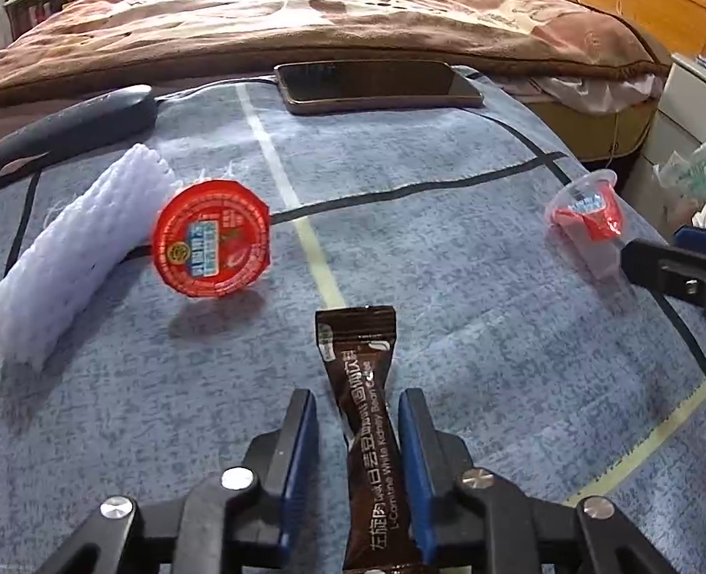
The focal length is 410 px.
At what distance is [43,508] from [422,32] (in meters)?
0.825

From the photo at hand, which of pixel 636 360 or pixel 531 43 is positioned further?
pixel 531 43

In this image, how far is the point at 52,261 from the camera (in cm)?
11.9

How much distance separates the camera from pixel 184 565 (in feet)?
0.170

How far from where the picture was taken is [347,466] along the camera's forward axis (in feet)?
0.360

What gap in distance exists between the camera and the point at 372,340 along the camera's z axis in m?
0.132

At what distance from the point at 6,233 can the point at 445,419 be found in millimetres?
245

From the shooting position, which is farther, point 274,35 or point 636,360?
point 274,35

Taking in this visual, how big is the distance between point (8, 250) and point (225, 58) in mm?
454

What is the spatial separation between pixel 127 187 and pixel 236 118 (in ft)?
0.410

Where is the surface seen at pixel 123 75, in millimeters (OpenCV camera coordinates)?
(-319, -297, 449)

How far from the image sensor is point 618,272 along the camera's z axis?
0.174 m

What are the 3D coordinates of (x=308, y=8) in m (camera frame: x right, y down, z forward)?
(-0.105, -0.653, 0.791)

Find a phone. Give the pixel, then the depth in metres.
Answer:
(378,87), 0.279 metres

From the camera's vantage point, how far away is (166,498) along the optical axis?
0.101m

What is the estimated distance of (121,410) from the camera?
118 millimetres

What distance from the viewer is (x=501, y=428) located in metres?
0.123

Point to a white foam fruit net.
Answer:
(74, 251)

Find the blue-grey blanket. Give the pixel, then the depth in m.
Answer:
[110,436], 0.111 m

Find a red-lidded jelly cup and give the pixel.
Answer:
(211, 239)

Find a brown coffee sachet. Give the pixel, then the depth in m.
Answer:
(378, 456), 0.107 m

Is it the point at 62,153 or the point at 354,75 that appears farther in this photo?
the point at 354,75

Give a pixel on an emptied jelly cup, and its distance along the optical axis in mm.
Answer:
(586, 218), 164 mm
